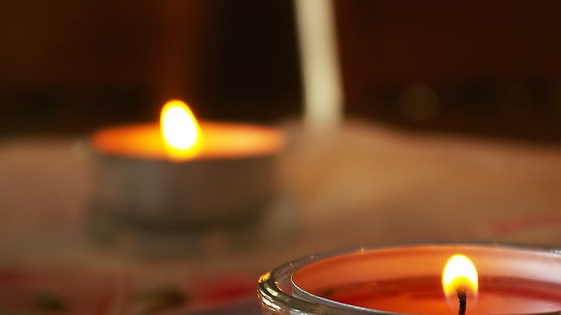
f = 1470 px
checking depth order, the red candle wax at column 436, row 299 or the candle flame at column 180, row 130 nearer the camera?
red candle wax
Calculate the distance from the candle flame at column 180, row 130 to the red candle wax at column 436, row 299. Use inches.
6.7
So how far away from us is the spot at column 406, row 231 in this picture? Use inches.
11.9
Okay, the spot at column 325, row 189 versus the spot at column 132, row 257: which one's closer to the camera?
spot at column 132, row 257
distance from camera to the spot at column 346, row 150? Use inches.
14.7
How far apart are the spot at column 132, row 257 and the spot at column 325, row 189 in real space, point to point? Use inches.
3.0
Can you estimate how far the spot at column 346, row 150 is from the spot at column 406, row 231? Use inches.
3.0
